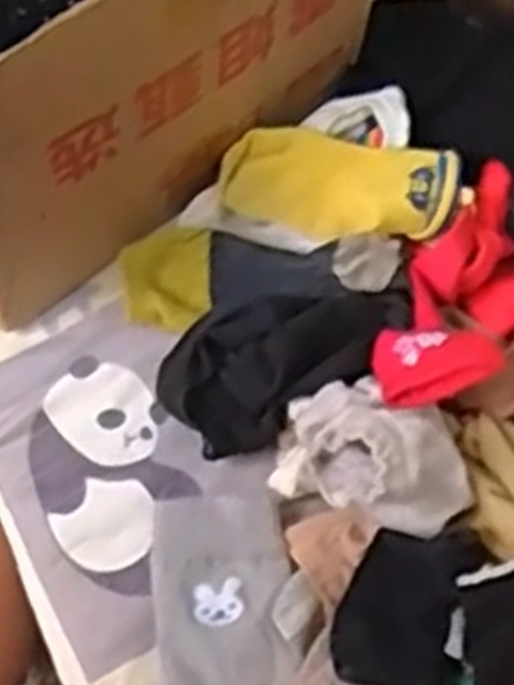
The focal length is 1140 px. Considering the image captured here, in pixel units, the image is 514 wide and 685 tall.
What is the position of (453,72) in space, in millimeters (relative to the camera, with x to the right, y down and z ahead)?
(118, -163, 691)

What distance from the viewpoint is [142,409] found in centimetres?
64.2

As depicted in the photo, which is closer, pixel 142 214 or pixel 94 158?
pixel 94 158

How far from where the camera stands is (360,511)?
1.997 feet

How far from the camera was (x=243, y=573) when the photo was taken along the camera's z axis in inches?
23.67

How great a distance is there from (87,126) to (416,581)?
10.79 inches

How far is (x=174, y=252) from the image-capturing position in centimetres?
66.3

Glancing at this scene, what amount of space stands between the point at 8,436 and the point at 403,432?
22.8 centimetres

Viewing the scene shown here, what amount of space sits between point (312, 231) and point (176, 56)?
14.5cm

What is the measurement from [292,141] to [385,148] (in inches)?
2.20

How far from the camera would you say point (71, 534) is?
2.025 ft

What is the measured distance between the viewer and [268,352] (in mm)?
603

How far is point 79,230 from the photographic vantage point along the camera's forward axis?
2.072ft

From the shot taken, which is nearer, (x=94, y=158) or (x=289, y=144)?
(x=94, y=158)

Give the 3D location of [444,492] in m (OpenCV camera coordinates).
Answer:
(0.092, 0.073, 0.584)

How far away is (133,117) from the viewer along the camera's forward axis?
0.59 m

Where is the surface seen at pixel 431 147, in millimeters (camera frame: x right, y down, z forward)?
(102, -115, 673)

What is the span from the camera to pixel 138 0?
0.52 m

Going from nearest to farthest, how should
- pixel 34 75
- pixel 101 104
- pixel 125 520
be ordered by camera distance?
pixel 34 75
pixel 101 104
pixel 125 520

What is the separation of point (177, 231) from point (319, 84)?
5.37 inches

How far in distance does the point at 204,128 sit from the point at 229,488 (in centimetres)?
20.2

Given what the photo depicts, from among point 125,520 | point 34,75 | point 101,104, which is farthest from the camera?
point 125,520
